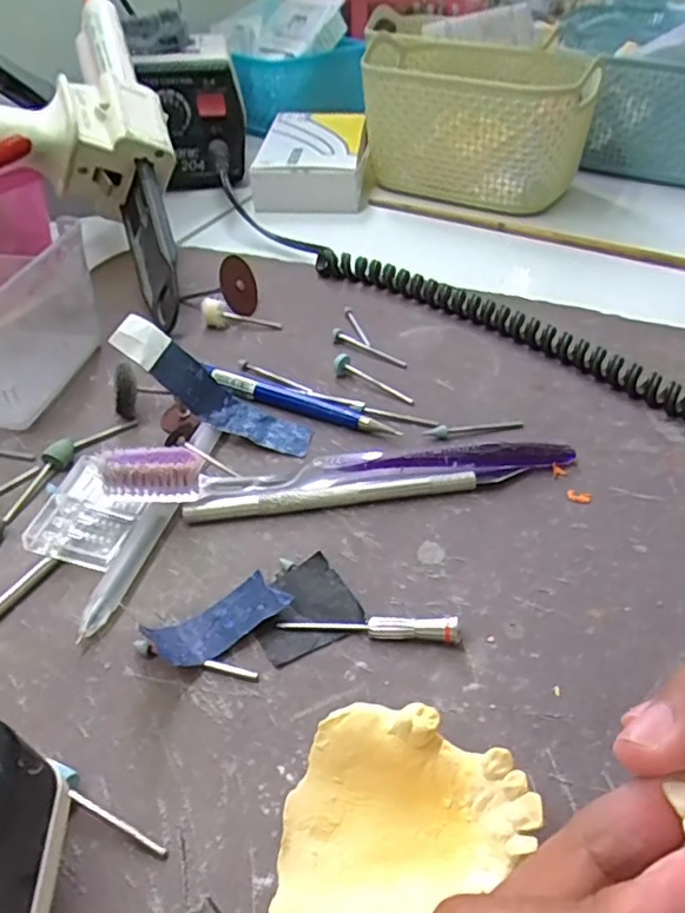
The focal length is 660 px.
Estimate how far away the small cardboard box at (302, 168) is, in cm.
52.6
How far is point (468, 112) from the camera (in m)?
0.467
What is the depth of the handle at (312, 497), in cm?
25.9
